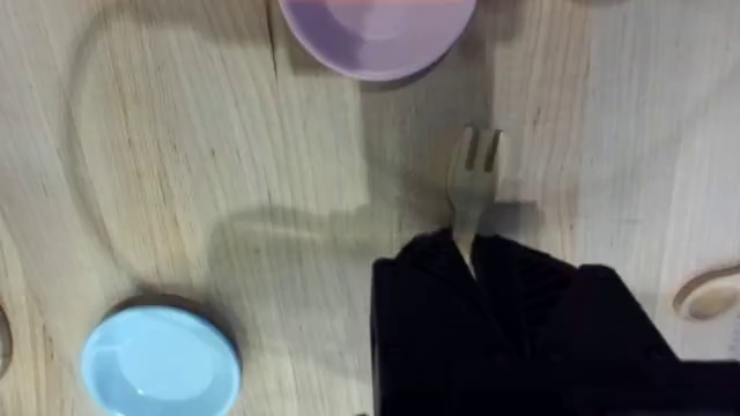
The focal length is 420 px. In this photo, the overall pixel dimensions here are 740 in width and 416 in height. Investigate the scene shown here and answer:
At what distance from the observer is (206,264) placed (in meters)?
0.210

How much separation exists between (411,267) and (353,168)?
57 mm

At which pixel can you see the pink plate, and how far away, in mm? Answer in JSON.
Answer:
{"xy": [377, 35], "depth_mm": 174}

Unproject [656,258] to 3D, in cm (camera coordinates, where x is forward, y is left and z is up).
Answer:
(21.6, -14.9, -2.4)

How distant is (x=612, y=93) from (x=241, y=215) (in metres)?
0.180

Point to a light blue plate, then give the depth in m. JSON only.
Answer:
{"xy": [160, 361], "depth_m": 0.222}

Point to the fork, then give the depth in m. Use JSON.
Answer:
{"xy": [474, 185], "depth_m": 0.199}

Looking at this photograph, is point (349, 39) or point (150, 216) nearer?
point (349, 39)

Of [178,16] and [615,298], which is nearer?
[615,298]

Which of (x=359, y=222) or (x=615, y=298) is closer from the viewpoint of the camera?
(x=615, y=298)

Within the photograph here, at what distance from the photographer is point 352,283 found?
0.707 ft

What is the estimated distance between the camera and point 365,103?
0.187 meters

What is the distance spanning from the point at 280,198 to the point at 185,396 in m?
0.126

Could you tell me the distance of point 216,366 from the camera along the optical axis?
0.223 m

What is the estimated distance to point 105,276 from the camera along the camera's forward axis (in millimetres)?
210

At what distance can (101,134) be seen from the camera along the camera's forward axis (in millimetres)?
188

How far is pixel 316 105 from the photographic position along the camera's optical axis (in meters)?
0.187

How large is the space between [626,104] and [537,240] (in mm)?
74

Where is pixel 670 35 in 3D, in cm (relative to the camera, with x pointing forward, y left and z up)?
(18.2, -13.1, 7.7)

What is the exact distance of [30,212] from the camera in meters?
0.198
